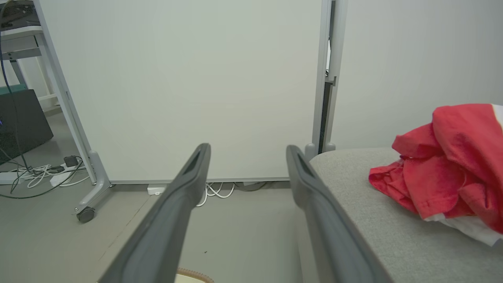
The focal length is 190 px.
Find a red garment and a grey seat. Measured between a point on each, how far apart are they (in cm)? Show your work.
Red garment: at (444, 178), depth ≈ 22.4 cm
Grey seat: at (426, 252), depth ≈ 22.0 cm
Gap across the image ≈ 9.4 cm
Depth gap = 22.4 - 22.0 = 0.4 cm
Total distance = √(gap across the image² + depth gap²) = √(9.4² + 0.4²) = 9.4 cm
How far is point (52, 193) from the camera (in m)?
0.966
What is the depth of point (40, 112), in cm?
159.5
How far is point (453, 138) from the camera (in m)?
0.212
